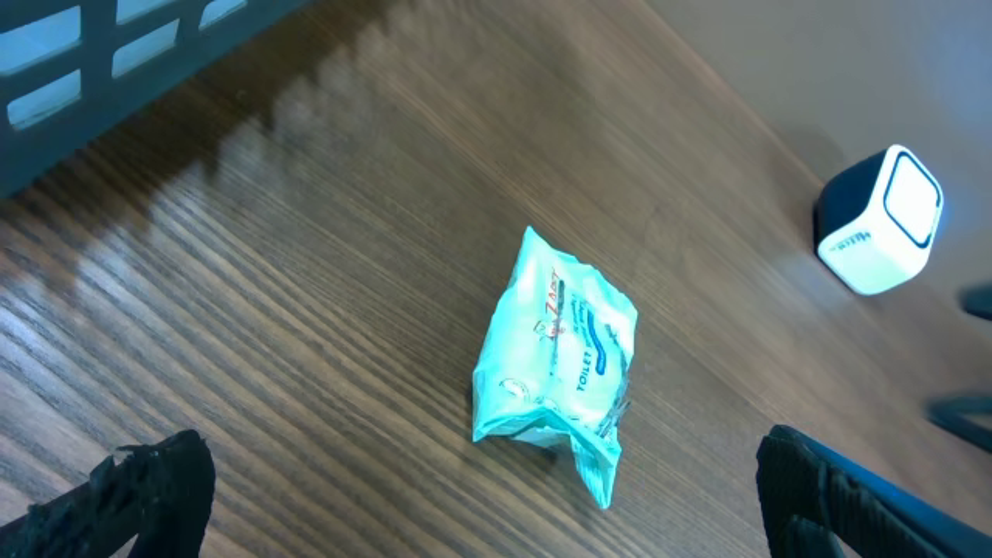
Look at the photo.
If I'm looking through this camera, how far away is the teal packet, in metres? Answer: 0.210m
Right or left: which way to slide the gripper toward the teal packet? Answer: right
